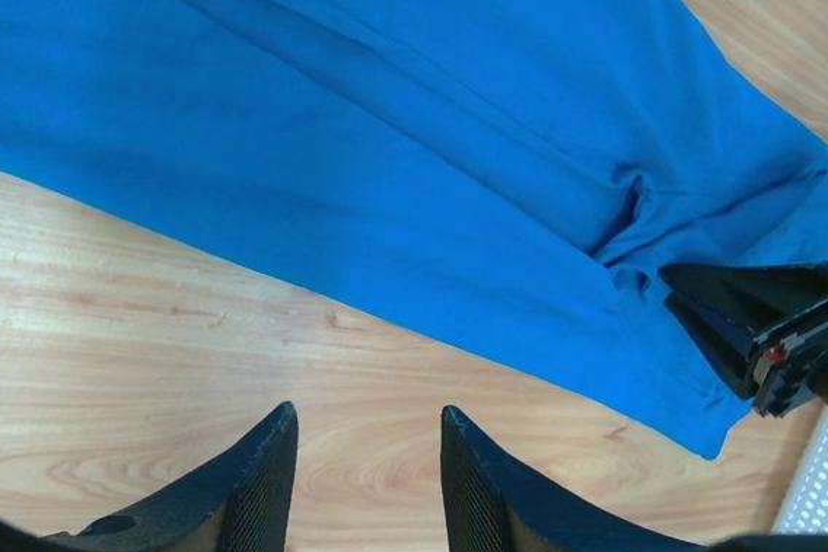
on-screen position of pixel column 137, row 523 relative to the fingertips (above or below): Below.
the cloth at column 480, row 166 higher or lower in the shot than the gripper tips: Higher.
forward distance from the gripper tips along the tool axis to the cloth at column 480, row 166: 18 cm.
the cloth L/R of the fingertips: Right.
